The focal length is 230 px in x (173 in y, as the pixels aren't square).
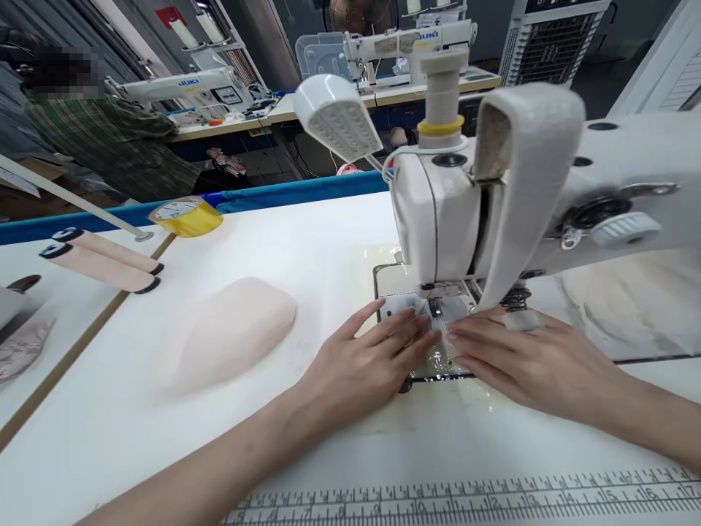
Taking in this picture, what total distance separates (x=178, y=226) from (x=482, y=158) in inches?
21.44

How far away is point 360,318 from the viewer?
217mm

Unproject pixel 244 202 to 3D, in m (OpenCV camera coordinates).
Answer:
(-0.259, -0.201, 0.633)

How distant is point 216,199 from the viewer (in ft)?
2.01

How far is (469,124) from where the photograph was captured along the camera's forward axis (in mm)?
118

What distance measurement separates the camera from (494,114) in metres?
0.06

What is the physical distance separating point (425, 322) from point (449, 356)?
0.05 m

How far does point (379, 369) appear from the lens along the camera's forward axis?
0.587 feet

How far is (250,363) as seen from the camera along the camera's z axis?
257 mm

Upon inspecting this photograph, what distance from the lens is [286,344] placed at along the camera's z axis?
27.6cm

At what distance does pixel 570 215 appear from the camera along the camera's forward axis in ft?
0.23

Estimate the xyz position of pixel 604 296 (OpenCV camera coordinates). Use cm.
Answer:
(25.6, 4.4, 20.0)

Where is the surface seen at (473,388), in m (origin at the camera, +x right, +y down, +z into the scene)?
(0.112, 0.150, 0.196)

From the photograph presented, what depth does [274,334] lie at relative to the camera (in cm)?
26.8

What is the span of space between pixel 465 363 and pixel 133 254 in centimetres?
49.7
